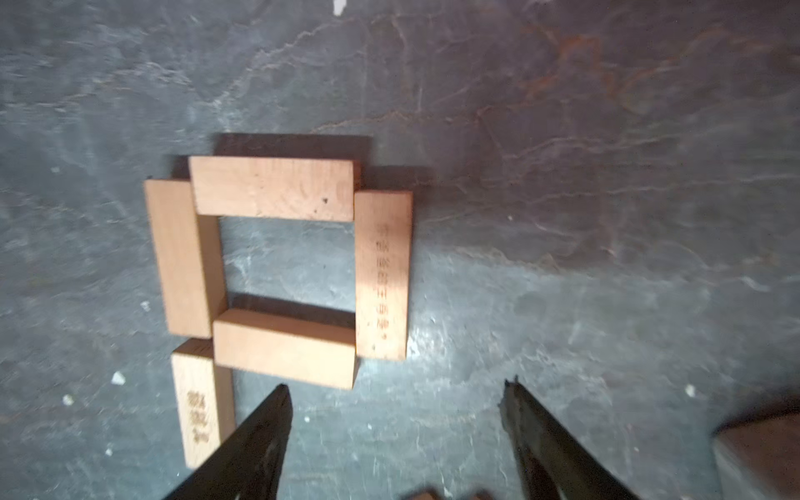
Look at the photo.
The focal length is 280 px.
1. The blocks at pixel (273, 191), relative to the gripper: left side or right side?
left
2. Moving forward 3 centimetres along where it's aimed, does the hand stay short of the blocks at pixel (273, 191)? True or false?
true
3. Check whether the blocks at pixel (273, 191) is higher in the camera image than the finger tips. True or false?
true
